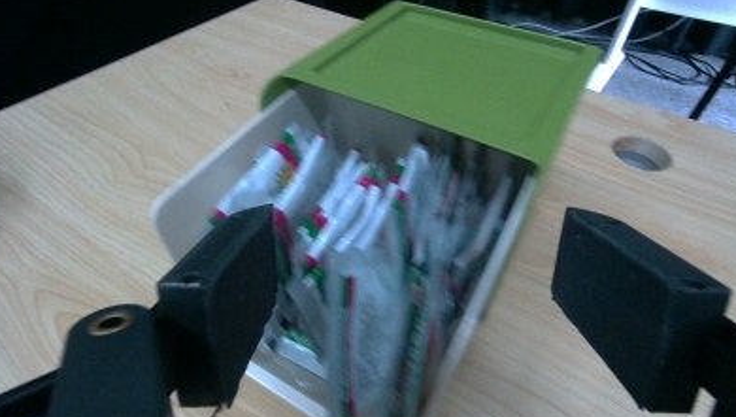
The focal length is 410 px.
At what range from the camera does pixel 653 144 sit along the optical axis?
0.376 m

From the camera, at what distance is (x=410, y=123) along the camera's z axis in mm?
211

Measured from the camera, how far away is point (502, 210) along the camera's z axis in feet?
0.605

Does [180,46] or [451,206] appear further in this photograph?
[180,46]

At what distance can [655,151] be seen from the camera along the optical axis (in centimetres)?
37.4

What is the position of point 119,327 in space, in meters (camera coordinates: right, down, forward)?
(-0.037, 0.018, 0.061)

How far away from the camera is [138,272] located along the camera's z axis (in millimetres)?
284

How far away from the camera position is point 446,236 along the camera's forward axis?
0.175 m

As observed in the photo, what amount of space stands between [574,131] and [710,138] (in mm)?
125

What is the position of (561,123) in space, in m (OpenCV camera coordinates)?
(0.086, -0.038, 0.181)

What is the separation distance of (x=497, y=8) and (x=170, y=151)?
6.497ft

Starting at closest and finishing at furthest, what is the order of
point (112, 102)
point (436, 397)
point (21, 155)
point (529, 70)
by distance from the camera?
point (436, 397) → point (529, 70) → point (21, 155) → point (112, 102)

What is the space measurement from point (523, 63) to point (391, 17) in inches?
3.68

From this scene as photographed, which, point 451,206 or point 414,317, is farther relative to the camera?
point 451,206

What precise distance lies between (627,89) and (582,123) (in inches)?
56.72

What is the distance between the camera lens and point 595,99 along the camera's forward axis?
16.77 inches

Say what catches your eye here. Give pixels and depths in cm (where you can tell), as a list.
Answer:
- box [210,202]
- green lid [448,68]: 22.4 cm
- packets [372,263]: 16.3 cm

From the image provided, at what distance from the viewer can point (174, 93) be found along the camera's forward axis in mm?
444
